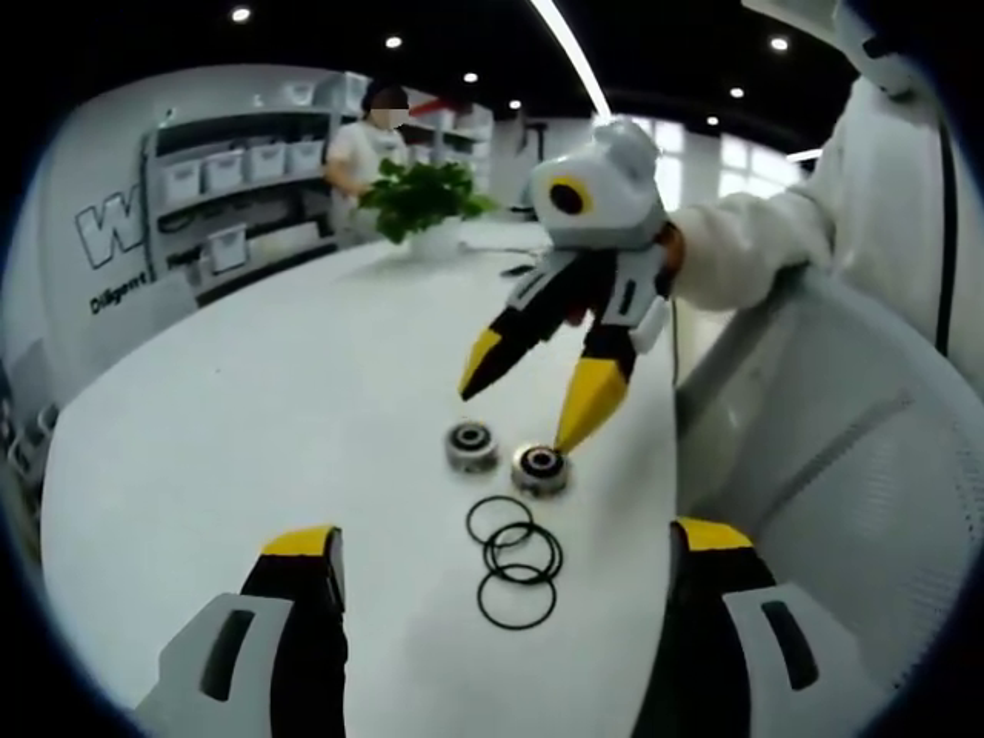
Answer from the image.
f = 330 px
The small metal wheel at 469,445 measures 4 centimetres across.
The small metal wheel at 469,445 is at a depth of 24 centimetres.
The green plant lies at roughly 71 centimetres from the camera.
